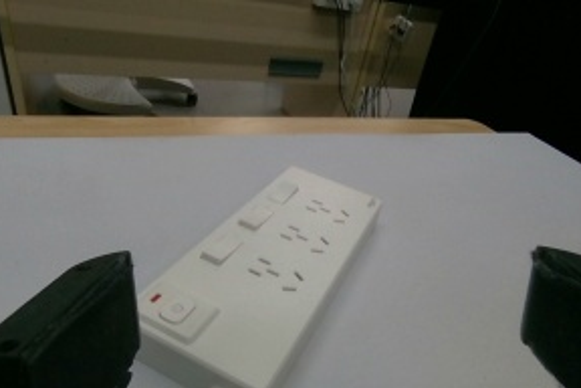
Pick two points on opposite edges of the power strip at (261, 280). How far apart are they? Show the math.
Real size ≈ 8.5 cm
Edges: (199, 244), (317, 313)
Size in the image = √((317 − 199)² + (313 − 244)²) = 137 px
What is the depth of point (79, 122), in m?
0.473
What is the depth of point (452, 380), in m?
0.255
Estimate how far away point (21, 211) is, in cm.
30.8
